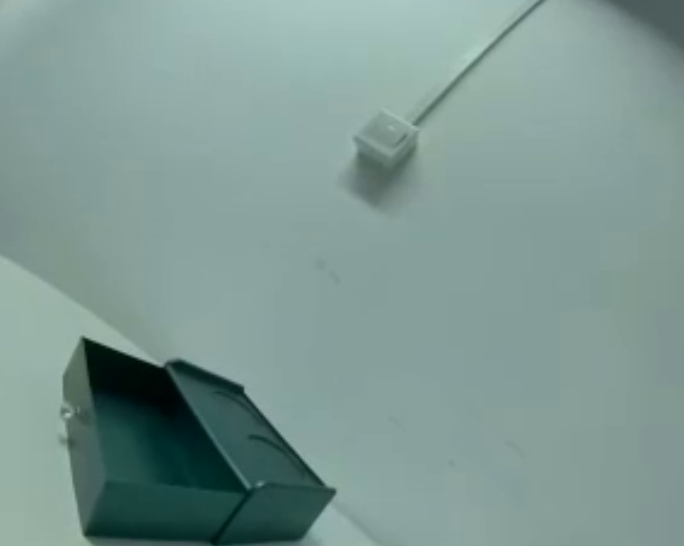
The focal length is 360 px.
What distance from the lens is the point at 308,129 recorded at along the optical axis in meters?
0.777

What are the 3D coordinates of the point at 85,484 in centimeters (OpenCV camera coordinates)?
(-19.8, 14.4, 21.3)

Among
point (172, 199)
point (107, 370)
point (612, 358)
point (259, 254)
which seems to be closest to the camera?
point (107, 370)

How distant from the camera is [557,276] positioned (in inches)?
23.28

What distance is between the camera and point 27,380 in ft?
1.029

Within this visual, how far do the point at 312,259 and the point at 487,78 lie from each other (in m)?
0.544

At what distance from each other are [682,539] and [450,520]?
46.3 cm

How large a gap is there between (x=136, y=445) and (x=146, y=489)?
15.2 cm

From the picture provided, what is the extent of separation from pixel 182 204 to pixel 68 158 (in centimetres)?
48.1

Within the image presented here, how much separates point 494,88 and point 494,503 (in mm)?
817

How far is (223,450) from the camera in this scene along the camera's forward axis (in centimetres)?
32.5

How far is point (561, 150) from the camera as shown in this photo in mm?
674

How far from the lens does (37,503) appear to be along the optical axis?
0.187m

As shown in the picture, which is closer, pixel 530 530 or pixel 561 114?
pixel 530 530

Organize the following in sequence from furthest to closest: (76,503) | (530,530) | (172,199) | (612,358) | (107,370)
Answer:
(172,199), (612,358), (530,530), (107,370), (76,503)

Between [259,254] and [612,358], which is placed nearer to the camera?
[612,358]

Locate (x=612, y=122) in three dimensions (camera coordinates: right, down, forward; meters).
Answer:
(0.557, -0.359, 0.683)

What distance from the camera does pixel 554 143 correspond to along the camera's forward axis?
68.2 cm

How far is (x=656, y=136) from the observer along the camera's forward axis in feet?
2.161

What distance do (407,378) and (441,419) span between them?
0.089 m

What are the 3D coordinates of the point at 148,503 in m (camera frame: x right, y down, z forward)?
(-0.151, 0.162, 0.220)

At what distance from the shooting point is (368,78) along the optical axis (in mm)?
800

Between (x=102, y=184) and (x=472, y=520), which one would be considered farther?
(x=102, y=184)
